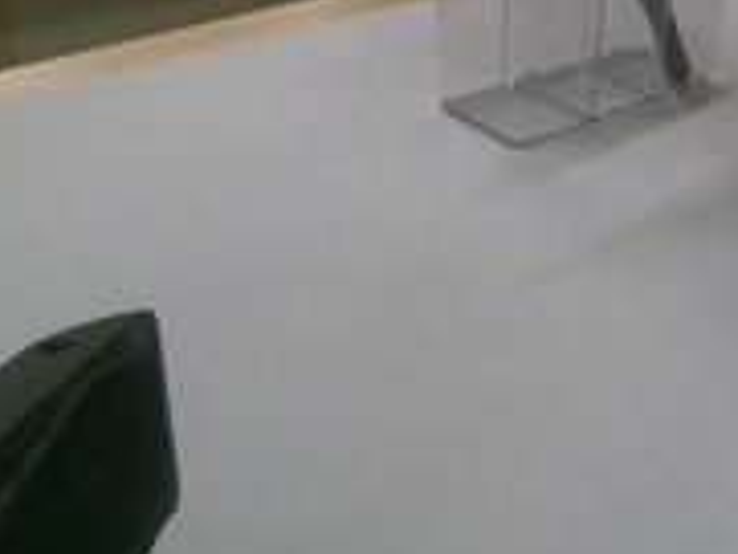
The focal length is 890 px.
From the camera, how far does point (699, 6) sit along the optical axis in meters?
0.38

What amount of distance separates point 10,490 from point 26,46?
5.150 ft

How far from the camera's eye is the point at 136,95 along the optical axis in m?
0.43

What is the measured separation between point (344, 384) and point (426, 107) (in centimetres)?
18.8

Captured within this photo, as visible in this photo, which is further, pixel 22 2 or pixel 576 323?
pixel 22 2

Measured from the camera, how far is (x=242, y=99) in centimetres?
42.1

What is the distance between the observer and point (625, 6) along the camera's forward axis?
0.36 metres

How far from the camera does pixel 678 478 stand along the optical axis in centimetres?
21.4

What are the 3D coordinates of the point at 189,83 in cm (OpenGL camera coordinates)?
(-8.3, 9.2, -44.0)

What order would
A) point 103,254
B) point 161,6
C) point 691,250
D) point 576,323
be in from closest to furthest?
point 576,323 → point 691,250 → point 103,254 → point 161,6

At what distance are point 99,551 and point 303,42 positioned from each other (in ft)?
1.39

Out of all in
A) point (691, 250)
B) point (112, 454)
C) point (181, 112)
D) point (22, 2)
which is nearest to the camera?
point (112, 454)

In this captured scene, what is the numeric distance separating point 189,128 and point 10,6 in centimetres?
121.5

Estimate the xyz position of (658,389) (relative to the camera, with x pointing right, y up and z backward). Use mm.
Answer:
(82, -32, -241)

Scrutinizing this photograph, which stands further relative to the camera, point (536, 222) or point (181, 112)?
point (181, 112)

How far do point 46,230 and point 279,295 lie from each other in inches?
3.83

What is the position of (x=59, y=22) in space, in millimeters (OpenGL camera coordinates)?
(-491, 411, -1514)

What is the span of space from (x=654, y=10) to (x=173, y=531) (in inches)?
11.25

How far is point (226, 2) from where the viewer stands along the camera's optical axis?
1646 mm

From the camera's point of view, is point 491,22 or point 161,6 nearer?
point 491,22

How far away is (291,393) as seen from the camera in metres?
0.25

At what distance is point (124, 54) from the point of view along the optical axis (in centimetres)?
53.0

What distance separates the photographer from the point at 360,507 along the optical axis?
0.22 metres
